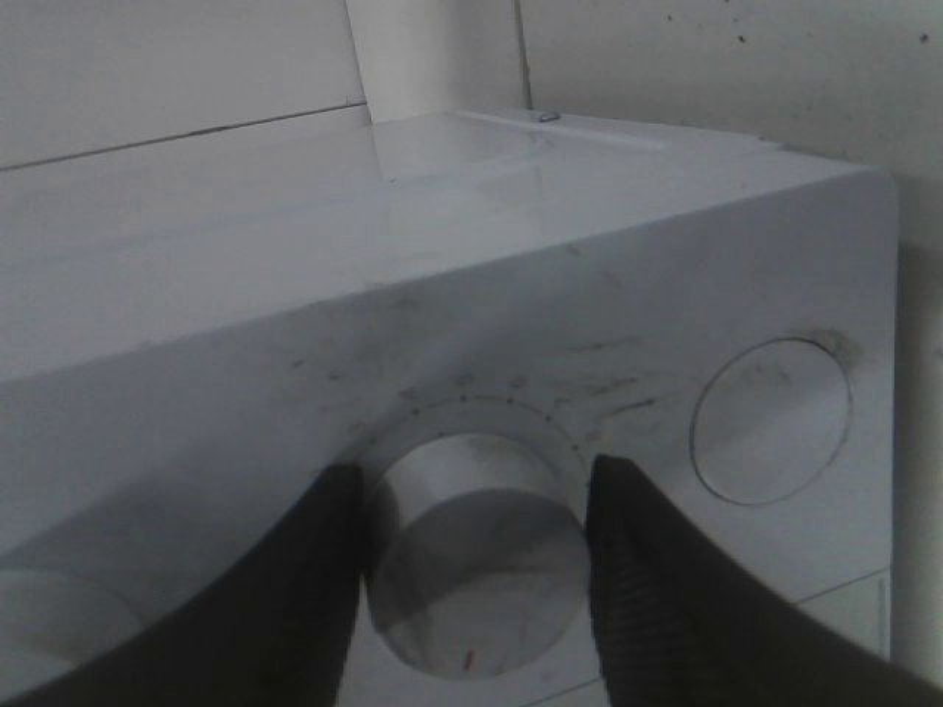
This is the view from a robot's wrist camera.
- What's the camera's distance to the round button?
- 5.8 in
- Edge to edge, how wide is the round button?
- 1.4 in
